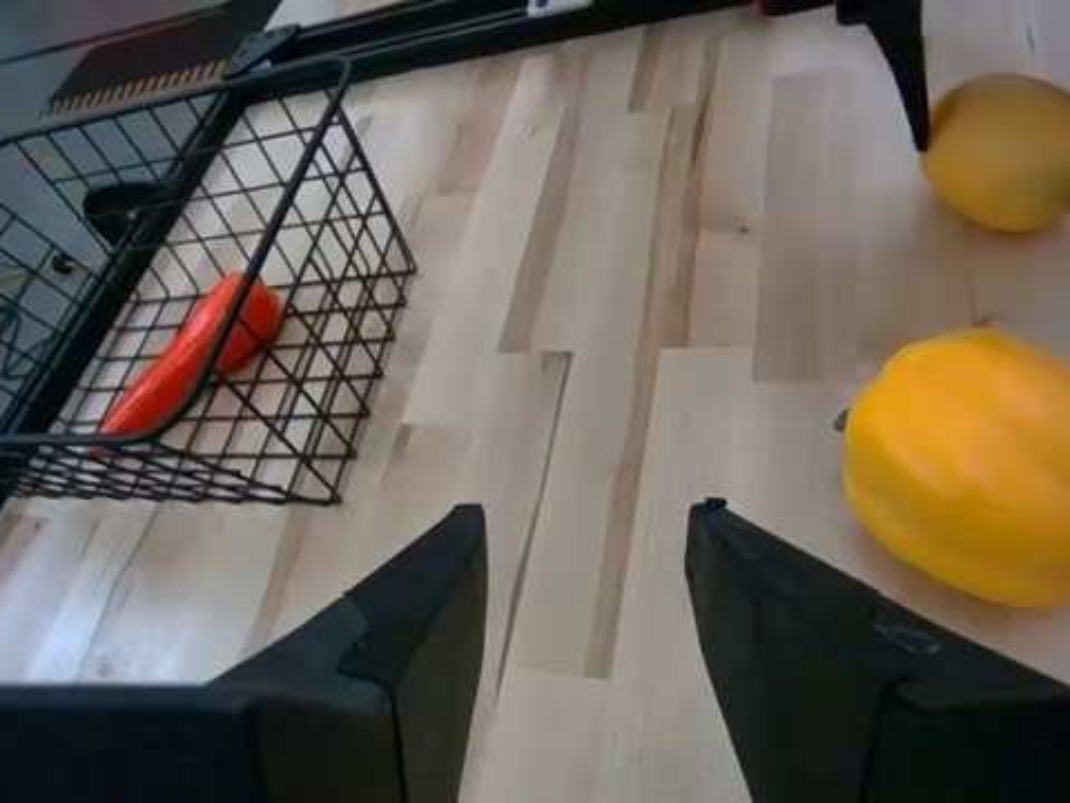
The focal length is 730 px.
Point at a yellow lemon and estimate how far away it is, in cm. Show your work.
Position in the image: (1019, 137)
Endpoints: (1003, 231), (1031, 75)
Size in pixels = √((1031 − 1003)² + (231 − 75)²) = 158 px
True size ≈ 6.2 cm
Depth = focal length × true size ÷ size in pixels = 730 × 6.2 ÷ 158 = 28.6 cm
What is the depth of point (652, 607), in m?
0.28
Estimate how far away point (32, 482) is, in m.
0.44
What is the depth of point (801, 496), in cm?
28.7
